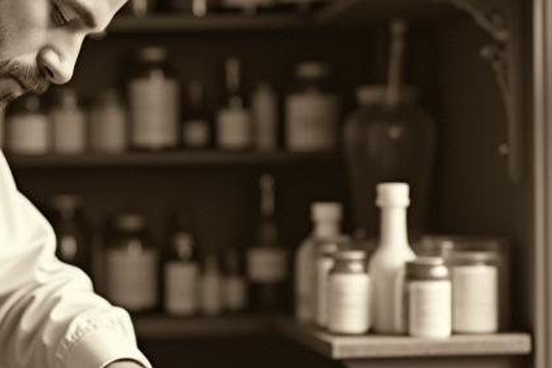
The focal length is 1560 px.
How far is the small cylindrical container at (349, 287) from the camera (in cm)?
235.2
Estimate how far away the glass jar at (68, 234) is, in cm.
314.1
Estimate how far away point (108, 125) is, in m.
3.117
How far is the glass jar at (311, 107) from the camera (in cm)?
306.4
